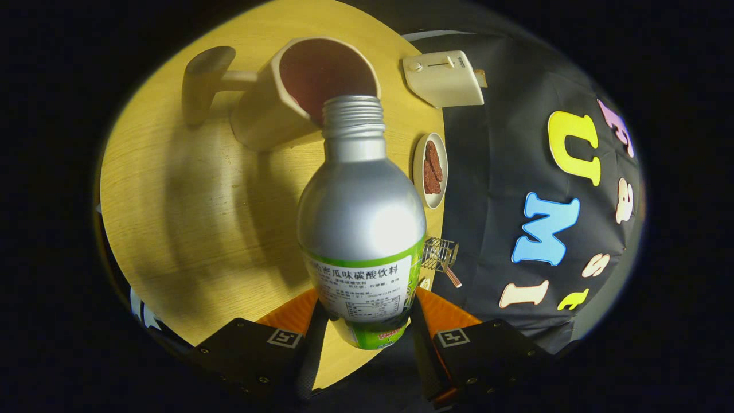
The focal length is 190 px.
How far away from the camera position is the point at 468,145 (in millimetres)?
590

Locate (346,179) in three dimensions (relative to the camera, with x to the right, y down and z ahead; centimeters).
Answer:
(-0.9, -1.5, 7.1)

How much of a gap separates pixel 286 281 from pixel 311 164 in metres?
0.17

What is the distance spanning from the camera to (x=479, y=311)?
673 millimetres

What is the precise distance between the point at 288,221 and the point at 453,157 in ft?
2.12

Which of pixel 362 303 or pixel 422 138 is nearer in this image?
pixel 362 303

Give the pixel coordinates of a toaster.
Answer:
(445, 77)

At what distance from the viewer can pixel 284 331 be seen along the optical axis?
6.9cm

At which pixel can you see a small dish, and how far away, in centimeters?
[432, 170], 44.6 centimeters

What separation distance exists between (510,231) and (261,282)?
0.76 metres

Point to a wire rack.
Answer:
[441, 256]

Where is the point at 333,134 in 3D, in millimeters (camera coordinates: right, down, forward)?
(-16, -38, 71)

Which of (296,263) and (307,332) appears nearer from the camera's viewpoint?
(307,332)

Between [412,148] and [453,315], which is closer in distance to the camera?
[453,315]

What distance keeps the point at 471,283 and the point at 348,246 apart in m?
0.83

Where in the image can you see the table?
[189,229]

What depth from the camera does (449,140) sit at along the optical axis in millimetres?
625

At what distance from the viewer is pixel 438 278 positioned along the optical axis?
774 millimetres

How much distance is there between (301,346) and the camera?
0.201 feet

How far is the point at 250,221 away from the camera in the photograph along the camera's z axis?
0.554ft

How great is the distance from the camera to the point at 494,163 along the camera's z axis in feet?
1.81
